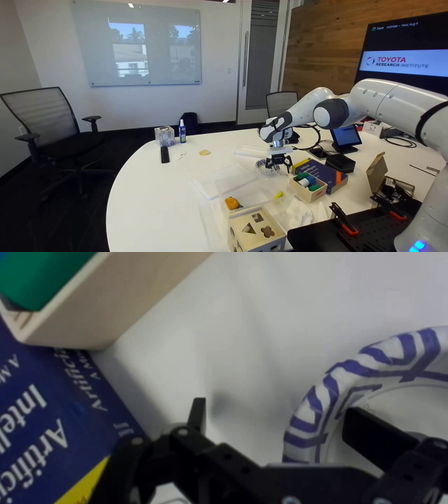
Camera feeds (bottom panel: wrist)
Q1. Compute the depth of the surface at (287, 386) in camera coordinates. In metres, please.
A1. about 0.160 metres

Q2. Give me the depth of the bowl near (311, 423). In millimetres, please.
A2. about 122 millimetres

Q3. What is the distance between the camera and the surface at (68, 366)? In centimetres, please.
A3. about 16.0 centimetres

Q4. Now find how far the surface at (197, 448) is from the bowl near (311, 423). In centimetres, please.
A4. about 5.7 centimetres

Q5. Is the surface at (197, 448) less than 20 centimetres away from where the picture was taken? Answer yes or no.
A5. yes

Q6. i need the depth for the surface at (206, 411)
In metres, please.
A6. about 0.159 metres

